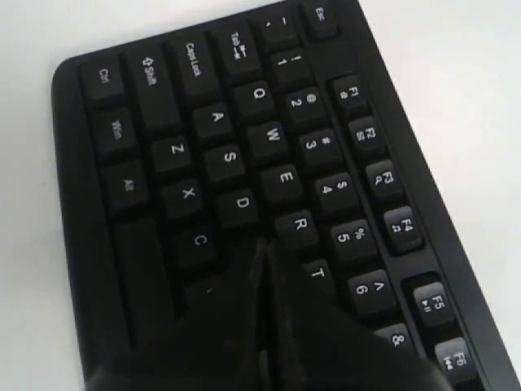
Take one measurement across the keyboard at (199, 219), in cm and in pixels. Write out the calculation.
Real size: about 14.4 cm
Endpoints: (64, 236), (437, 191)
Size in the image = sqrt((437 - 64)^2 + (236 - 191)^2) = 376 px
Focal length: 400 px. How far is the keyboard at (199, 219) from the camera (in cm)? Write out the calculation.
Distance from the camera = focal length * real size / size in the image = 400 * 14.4 / 376 = 15.3 cm
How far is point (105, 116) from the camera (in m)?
0.163
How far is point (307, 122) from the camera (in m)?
0.159
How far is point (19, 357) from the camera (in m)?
0.157
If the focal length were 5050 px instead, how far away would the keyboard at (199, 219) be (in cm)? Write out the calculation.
Distance from the camera = focal length * real size / size in the image = 5050 * 14.4 / 376 = 193.4 cm
